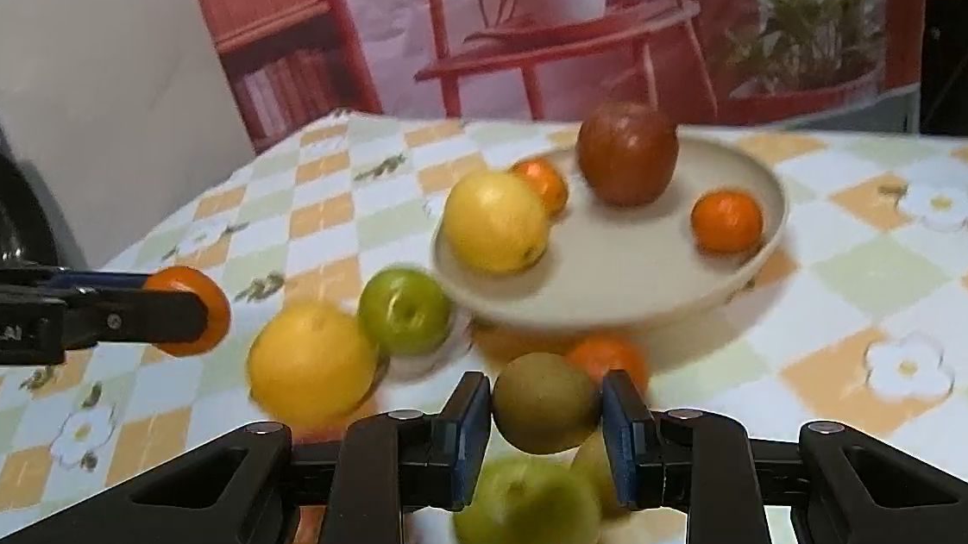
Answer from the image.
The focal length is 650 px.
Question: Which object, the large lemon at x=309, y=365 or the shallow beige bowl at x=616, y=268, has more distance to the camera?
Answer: shallow beige bowl

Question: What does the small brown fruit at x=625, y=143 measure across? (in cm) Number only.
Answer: 5.8

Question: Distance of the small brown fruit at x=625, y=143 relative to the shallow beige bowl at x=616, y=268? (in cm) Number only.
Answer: 7.2

